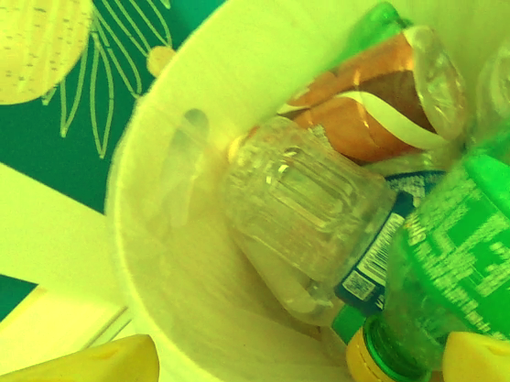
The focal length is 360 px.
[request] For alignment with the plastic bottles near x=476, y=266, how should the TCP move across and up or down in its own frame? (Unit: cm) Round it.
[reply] 5 cm to the right, 2 cm up
